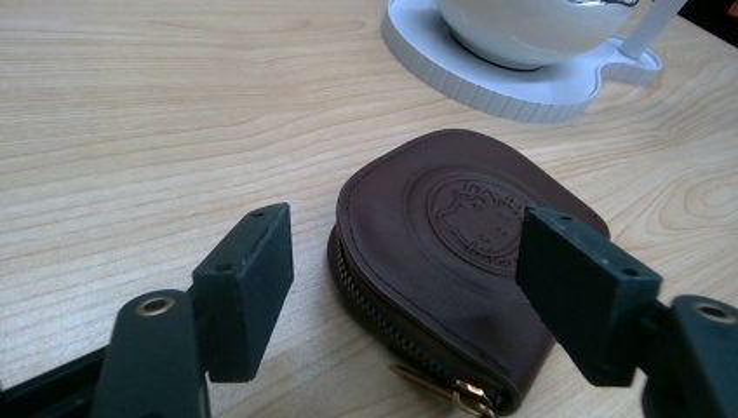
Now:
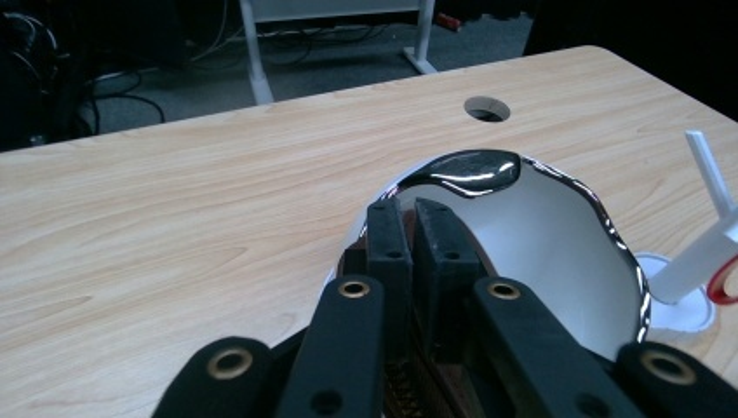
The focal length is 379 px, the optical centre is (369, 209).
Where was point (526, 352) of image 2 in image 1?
on the gripper
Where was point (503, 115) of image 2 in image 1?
out of view
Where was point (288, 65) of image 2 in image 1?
out of view
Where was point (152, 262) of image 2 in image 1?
out of view
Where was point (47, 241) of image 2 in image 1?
out of view
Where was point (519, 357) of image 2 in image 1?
on the gripper
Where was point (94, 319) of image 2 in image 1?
out of view
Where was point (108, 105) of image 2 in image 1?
out of view
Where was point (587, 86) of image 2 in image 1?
out of view
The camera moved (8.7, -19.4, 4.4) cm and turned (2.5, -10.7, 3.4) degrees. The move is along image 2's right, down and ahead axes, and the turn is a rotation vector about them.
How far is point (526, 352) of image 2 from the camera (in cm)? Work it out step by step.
Match in image 1: it moves with the camera, so can't triangulate
Depth ≈ 5.5 cm
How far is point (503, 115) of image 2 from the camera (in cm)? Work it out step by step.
Match in image 1: out of view, so can't triangulate
Depth ≈ 40.2 cm
